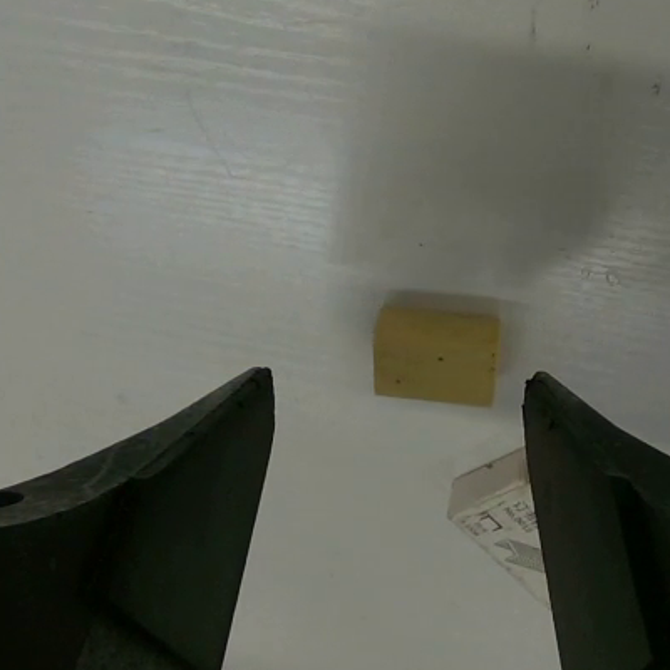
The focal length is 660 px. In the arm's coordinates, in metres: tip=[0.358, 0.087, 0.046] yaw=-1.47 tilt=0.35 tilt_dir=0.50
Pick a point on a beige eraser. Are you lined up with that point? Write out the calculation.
Beige eraser: pixel (441, 352)
Where the gripper would land: (410, 334)
Gap right in the picture ≈ 0.008 m
Gap up in the picture ≈ -0.004 m
Picture right, in the arm's axes = (cos(yaw), sin(yaw)) = (cos(-1.47), sin(-1.47)) = (0.101, -0.995)
Picture up, in the arm's axes = (-sin(yaw), cos(yaw)) = (0.995, 0.101)
Move = gap right · picture right + gap up · picture up = 0.008 · (0.101, -0.995) + (-0.004) · (0.995, 0.101) = (-0.003, -0.008) m
Goal = tip + move = (0.358, 0.087) + (-0.003, -0.008) = (0.355, 0.079) m
Distance to move = √((-0.003)² + (-0.008)²) = 0.009 m
Lined up (within 0.02 m)? 0.009 < 0.02, so yes
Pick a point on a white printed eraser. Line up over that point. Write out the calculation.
White printed eraser: pixel (499, 521)
Where the gripper would land: (410, 334)
Gap right in the picture ≈ 0.026 m
Gap up in the picture ≈ -0.063 m
Picture right, in the arm's axes = (cos(yaw), sin(yaw)) = (cos(-1.47), sin(-1.47)) = (0.101, -0.995)
Picture up, in the arm's axes = (-sin(yaw), cos(yaw)) = (0.995, 0.101)
Move = gap right · picture right + gap up · picture up = 0.026 · (0.101, -0.995) + (-0.063) · (0.995, 0.101) = (-0.060, -0.032) m
Goal = tip + move = (0.358, 0.087) + (-0.060, -0.032) = (0.298, 0.055) m
Distance to move = √((-0.060)² + (-0.032)²) = 0.068 m
Lined up already (within 0.02 m)? 0.068 ≥ 0.02, so no
